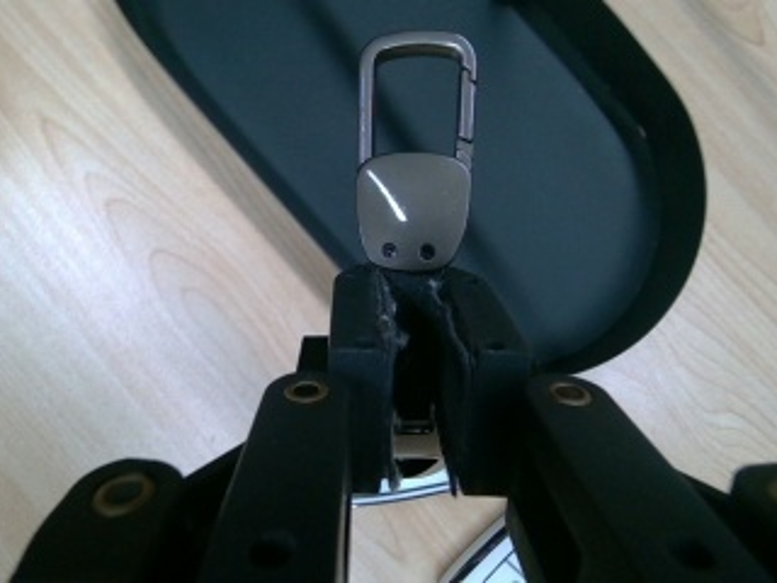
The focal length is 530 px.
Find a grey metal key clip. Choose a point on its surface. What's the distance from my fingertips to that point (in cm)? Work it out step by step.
Where the fingertips would meet: at (405, 322), depth: about 11.2 cm
Grey metal key clip: at (411, 183), depth: about 11.0 cm
Ahead = object depth - fingertip depth = 11.0 - 11.2 = -0.2 cm
Right of the fingertips: about 0.1 cm
Down from the fingertips: about -2.9 cm
Straight-line distance = sqrt(ahead^2 + right^2 + down^2) = sqrt((-0.2)^2 + 0.1^2 + (-2.9)^2) = 2.9 cm
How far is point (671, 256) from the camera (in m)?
0.228
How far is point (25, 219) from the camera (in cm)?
22.7
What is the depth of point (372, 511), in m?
0.232
